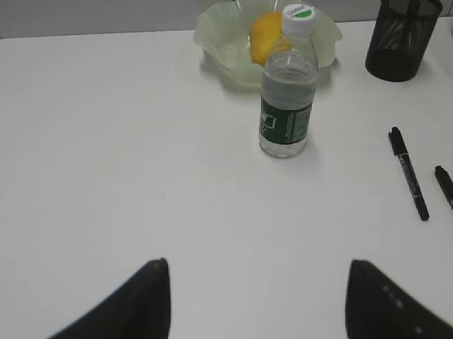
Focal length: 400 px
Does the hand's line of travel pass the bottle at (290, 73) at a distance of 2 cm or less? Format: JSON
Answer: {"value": false}
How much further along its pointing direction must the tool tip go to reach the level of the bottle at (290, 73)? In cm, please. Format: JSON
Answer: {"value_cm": 31.7}
